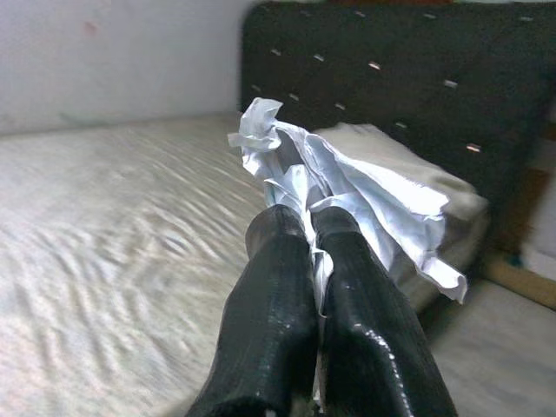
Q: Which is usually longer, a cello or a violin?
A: A cello
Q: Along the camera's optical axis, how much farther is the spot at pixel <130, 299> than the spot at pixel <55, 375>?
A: Around 13.6 centimeters
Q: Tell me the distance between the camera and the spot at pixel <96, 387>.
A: Around 47.4 centimeters
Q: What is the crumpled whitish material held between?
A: The two black gripper fingers
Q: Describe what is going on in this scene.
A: A gripper with two dark, shiny fingers is pinching a crumpled, whitish piece of thin material above a bed. The bed has a pale, wrinkled cover and a dark headboard dotted with small shiny studs. A light-coloured wall is in the background.
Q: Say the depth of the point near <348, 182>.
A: Around 11.9 centimeters
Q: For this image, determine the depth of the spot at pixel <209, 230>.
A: Around 82.5 centimeters
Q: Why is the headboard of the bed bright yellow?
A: The headboard isn't yellow; it is black or very dark.
